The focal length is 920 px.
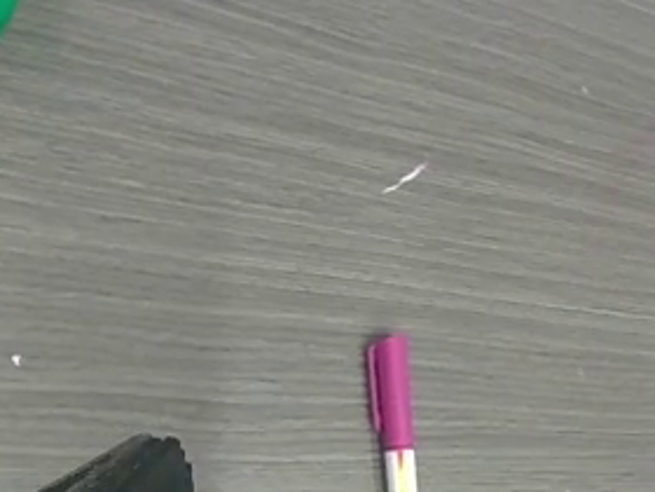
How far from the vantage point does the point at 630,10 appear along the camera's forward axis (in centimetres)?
45.0

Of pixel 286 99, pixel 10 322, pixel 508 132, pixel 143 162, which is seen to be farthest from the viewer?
pixel 508 132

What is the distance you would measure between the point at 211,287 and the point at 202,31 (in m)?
0.09

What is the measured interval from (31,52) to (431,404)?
184 mm

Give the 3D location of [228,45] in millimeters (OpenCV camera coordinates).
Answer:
(-34, -72, 351)

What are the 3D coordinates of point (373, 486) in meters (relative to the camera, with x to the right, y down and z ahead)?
(0.017, 0.088, 0.334)

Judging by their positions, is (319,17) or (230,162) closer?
(230,162)

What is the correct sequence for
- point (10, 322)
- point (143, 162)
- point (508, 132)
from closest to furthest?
point (10, 322), point (143, 162), point (508, 132)

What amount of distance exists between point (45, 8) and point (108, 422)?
137 millimetres

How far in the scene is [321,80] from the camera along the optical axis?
1.196 ft

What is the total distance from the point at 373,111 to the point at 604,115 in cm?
12.4

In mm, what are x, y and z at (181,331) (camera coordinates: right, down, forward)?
(-48, 29, 318)

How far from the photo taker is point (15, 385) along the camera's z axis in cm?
29.3

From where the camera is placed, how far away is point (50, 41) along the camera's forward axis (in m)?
0.32

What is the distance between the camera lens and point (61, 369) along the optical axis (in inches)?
11.80

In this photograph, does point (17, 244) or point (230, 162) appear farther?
point (230, 162)

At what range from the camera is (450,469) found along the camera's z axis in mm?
348

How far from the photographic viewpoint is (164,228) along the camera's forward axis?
32.5 cm

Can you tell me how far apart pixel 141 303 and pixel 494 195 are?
0.15 meters

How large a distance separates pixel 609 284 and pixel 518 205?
0.06 metres

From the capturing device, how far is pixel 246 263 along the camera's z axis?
334 millimetres

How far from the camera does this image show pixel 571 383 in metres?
0.38

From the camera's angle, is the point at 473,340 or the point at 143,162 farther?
the point at 473,340
